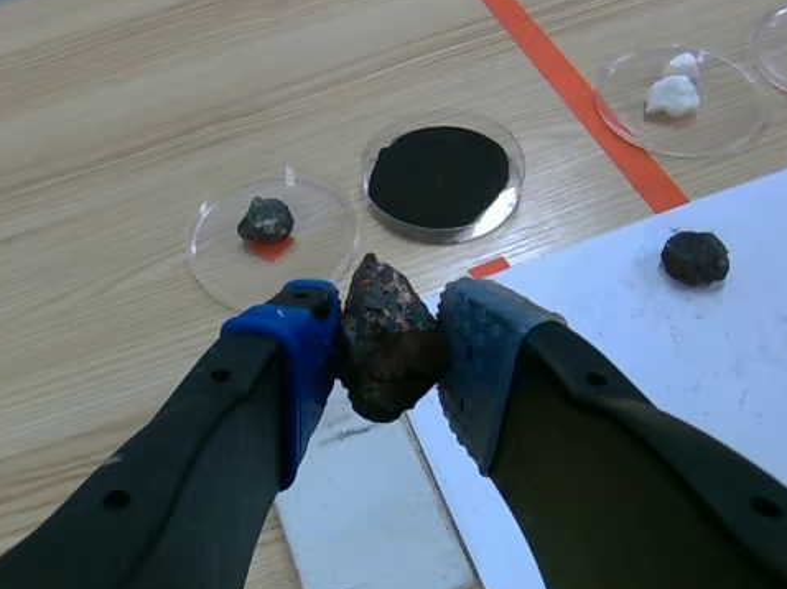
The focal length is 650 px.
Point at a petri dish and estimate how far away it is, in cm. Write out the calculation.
Position in the image: (728, 120)
Endpoints: (596, 100), (764, 100)
Apparent size = 764 - 596 = 168 px
Actual size: about 9.1 cm
Distance from the camera = focal length * actual size / apparent size = 650 * 9.1 / 168 = 35.2 cm
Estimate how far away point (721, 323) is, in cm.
29.4
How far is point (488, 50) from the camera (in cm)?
41.2
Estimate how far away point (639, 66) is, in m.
0.387
